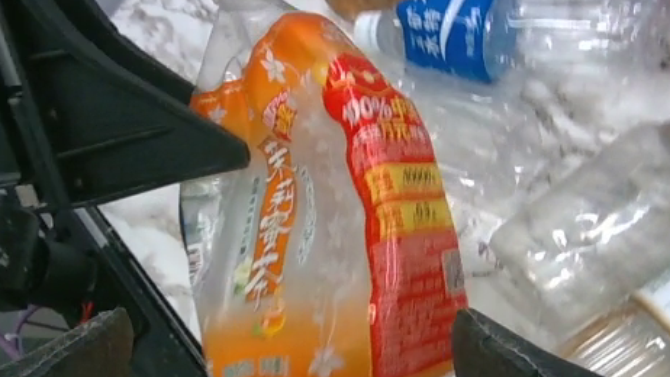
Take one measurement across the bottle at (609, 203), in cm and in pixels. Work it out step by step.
True span ≈ 6.9 cm
Opposite edges: (583, 166), (659, 272)
Span in pixels = sqrt((659 - 583)^2 + (272 - 166)^2) = 130 px
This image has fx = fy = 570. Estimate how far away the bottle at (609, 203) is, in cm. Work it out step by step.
Distance = focal length * true span / span in pixels = 570 * 6.9 / 130 = 30.3 cm
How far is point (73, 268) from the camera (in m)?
0.521
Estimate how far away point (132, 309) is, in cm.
52.1
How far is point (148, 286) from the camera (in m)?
0.527
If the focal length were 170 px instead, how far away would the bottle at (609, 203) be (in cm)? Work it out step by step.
Distance = focal length * true span / span in pixels = 170 * 6.9 / 130 = 9.0 cm
